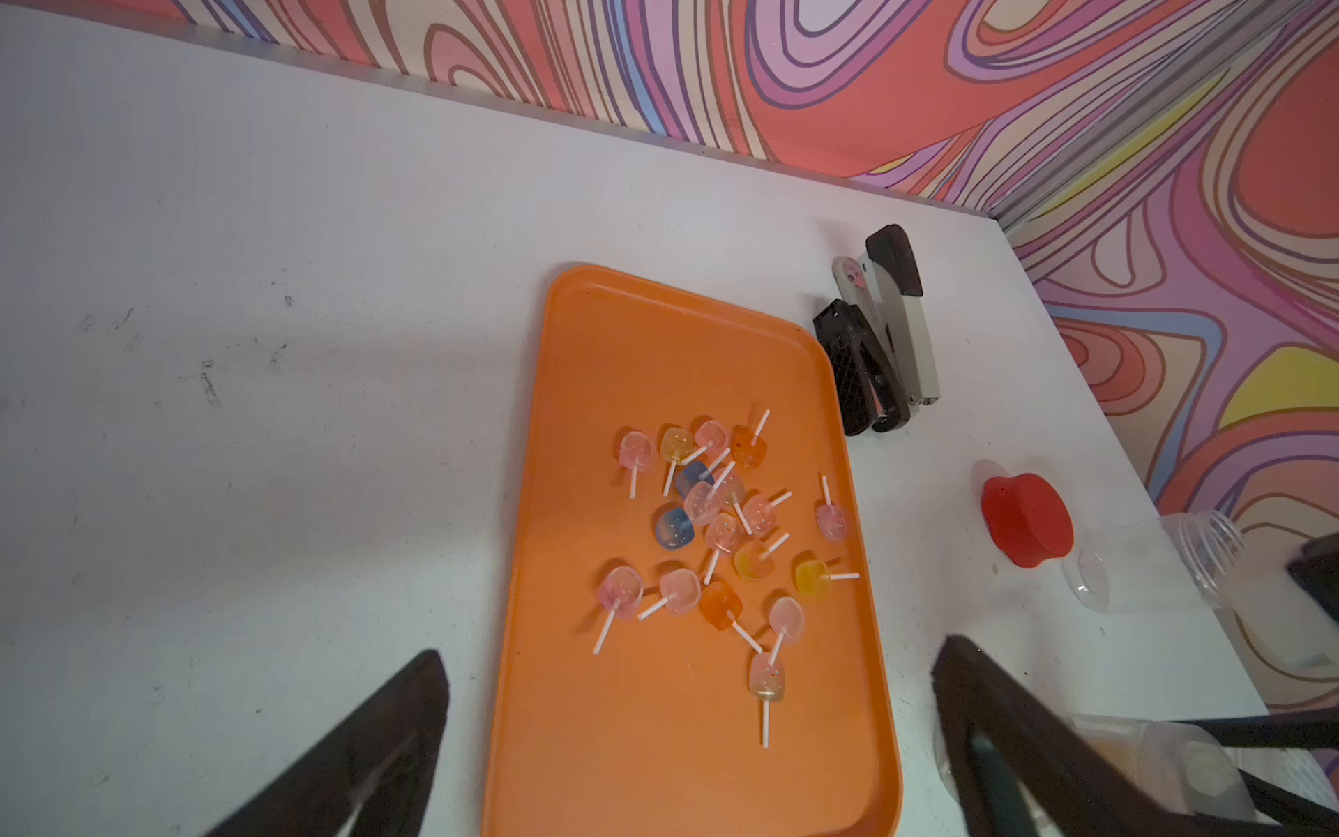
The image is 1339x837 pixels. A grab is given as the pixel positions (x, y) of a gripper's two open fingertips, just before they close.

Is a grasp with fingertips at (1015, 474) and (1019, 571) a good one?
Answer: Yes

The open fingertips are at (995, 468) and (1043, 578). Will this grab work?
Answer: Yes

